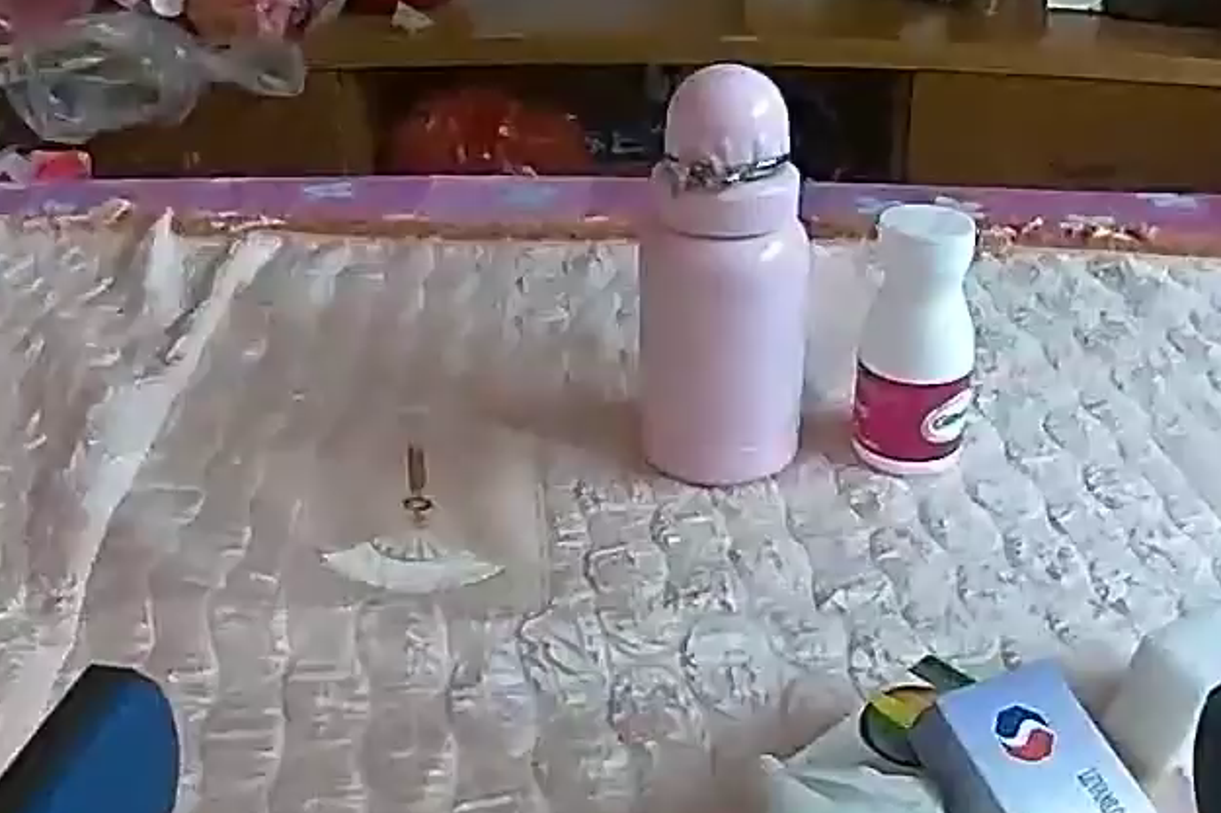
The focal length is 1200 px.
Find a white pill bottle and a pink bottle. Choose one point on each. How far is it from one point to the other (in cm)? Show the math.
White pill bottle: pixel (919, 346), depth ≈ 48.0 cm
Pink bottle: pixel (724, 307), depth ≈ 46.1 cm
Difference across the image ≈ 8.2 cm
Depth difference = 48.0 − 46.1 = 1.9 cm
Total distance = √(difference across the image² + depth difference²) = √(8.2² + 1.9²) = 8.4 cm
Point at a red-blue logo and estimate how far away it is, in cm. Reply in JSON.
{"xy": [1024, 734], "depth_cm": 30.5}
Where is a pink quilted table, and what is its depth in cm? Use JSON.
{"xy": [389, 755], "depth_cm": 35.8}
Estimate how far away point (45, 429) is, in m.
0.52
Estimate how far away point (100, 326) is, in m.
0.62
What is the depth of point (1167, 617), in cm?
41.5
